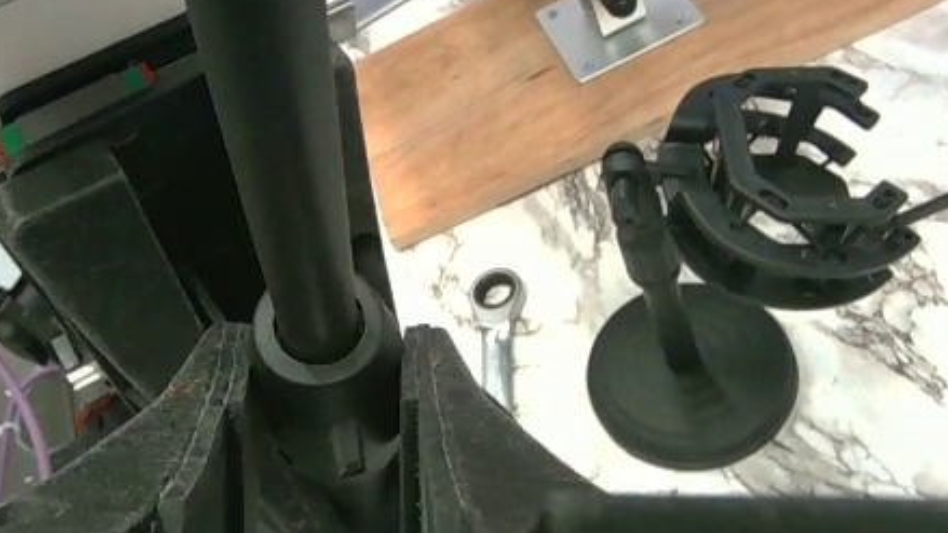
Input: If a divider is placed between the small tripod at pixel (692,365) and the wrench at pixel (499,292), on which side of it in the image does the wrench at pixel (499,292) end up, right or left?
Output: Left.
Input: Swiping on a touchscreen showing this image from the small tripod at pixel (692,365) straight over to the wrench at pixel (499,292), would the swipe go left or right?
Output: Left.
